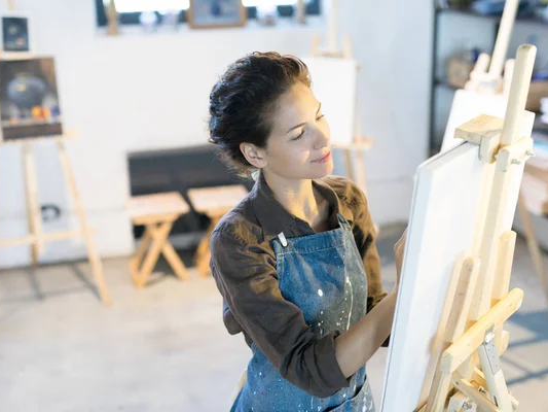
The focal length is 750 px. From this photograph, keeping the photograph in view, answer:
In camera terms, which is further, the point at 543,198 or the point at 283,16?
the point at 283,16

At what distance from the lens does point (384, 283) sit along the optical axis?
4196 millimetres

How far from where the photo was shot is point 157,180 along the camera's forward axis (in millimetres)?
4694

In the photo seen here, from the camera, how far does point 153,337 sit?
12.3ft

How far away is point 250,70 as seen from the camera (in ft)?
4.68

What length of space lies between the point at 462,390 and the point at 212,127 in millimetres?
709

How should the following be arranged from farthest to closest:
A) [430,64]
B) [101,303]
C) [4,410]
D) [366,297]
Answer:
[430,64]
[101,303]
[4,410]
[366,297]

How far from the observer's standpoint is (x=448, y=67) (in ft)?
15.7

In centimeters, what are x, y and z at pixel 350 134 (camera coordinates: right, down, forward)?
(39, -37, 386)

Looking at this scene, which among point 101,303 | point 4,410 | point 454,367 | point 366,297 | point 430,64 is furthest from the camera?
point 430,64

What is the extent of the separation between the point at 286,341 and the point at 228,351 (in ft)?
7.48

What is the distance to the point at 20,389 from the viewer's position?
10.9 feet

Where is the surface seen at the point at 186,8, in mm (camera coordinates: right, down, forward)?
(-536, -1207, 4609)

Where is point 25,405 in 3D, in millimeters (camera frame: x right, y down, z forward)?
(-1063, 850, 3209)

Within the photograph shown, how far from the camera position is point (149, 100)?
178 inches

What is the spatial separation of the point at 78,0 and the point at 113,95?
0.57 m

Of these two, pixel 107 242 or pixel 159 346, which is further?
pixel 107 242

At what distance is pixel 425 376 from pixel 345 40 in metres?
2.74

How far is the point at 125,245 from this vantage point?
4782 mm

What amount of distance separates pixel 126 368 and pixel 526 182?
2.12m

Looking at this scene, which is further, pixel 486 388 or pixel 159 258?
pixel 159 258

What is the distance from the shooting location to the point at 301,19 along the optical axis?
4.73m

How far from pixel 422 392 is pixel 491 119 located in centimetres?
54
